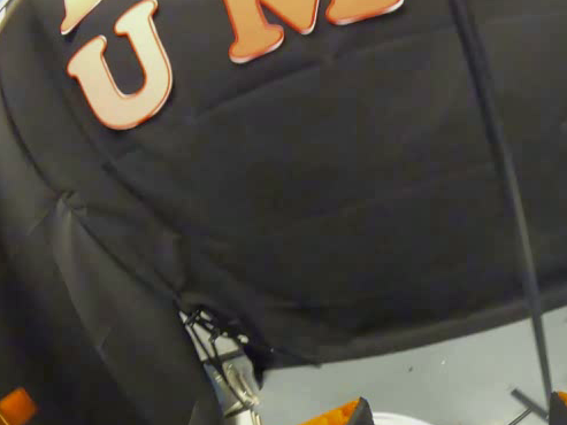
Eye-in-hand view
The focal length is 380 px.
measured depth of point 175,78 (cm)	79
measured depth of point 556,260 (cm)	86
measured depth of point 175,284 (cm)	112
measured depth of point 244,12 (cm)	68
measured depth of point 461,141 (cm)	74
measured depth of point 437,29 (cm)	63
depth at point 182,118 (cm)	84
point 556,260–point 244,12 distance (cm)	114
